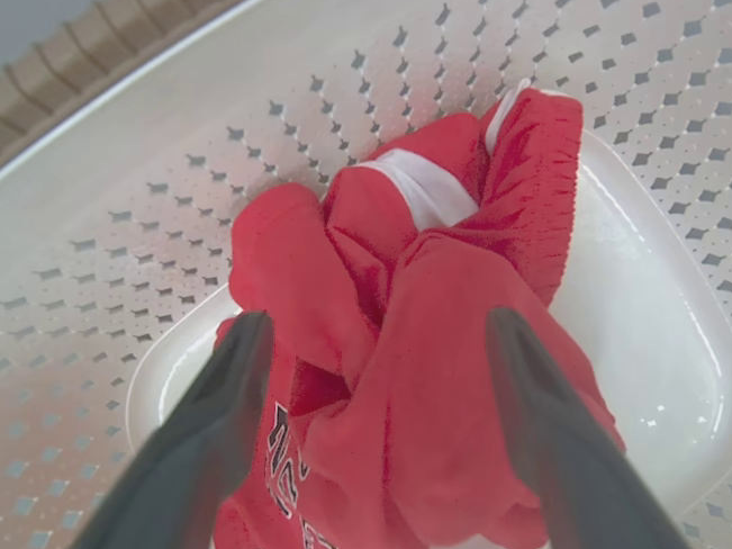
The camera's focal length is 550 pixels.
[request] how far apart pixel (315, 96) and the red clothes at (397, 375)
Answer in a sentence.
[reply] The segment joining pixel (315, 96) and the red clothes at (397, 375) has a length of 8 cm.
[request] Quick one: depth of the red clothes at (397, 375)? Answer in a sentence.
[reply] From the viewpoint of this photo, the red clothes at (397, 375) is 14 cm away.
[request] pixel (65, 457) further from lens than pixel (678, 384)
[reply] No
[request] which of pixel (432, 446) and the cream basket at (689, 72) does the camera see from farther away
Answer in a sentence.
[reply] As for pixel (432, 446) and the cream basket at (689, 72), the farther away is the cream basket at (689, 72).
